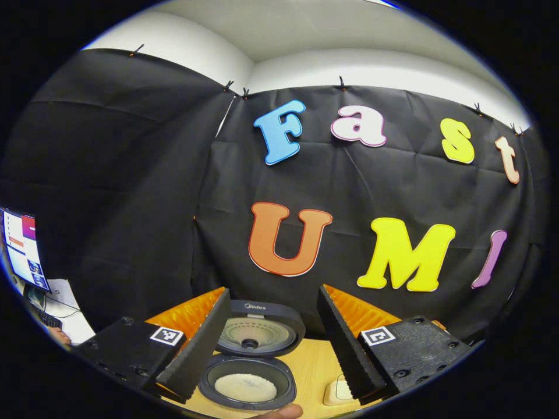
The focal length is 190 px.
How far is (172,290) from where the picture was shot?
64.8 centimetres

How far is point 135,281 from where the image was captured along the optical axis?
0.54 metres

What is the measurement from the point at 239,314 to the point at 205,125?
0.85 m

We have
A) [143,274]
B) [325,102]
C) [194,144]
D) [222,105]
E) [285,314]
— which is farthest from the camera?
[222,105]

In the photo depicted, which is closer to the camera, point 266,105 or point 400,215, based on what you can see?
point 400,215

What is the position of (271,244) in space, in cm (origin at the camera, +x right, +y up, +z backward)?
(-2.8, -14.0, -64.6)

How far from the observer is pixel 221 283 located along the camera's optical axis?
710 millimetres

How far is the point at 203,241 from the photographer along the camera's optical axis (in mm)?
727

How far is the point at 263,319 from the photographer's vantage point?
26.5 cm

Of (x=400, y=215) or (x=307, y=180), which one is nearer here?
(x=400, y=215)

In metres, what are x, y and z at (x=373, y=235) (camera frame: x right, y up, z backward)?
(0.299, -0.095, -0.529)

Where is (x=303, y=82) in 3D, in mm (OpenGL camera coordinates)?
(118, 714, -701)

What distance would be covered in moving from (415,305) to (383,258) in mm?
261

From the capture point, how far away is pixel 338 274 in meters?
0.56

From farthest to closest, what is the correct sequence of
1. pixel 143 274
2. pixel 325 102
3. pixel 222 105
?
pixel 222 105, pixel 325 102, pixel 143 274

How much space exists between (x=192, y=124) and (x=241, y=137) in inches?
9.57

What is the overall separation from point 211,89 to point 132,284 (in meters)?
1.09

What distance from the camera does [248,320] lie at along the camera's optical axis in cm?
27.1

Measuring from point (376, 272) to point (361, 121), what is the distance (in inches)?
24.14

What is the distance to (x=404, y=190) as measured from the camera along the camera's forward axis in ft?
1.64

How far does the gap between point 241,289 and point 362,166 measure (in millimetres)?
689

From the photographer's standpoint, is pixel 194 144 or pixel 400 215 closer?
pixel 400 215

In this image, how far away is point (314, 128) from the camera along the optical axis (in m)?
0.66
